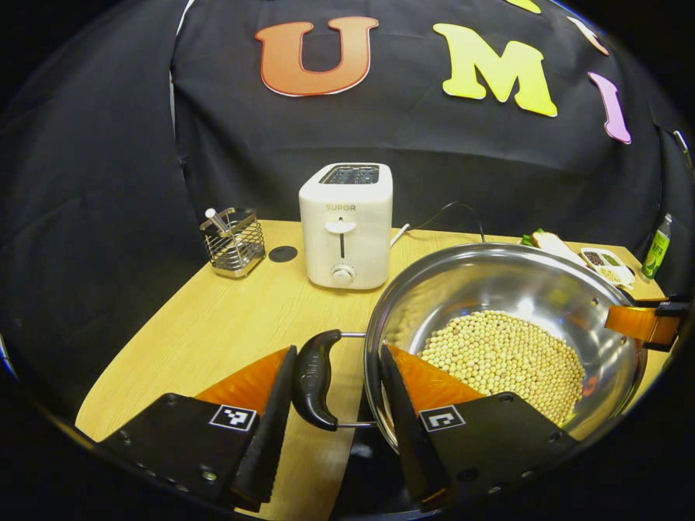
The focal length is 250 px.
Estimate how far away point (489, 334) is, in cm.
20.3
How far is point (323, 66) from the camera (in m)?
0.433
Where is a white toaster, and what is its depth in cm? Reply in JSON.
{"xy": [346, 195], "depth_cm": 26.9}
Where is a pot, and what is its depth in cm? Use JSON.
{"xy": [481, 277], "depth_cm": 23.4}
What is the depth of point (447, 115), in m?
0.478
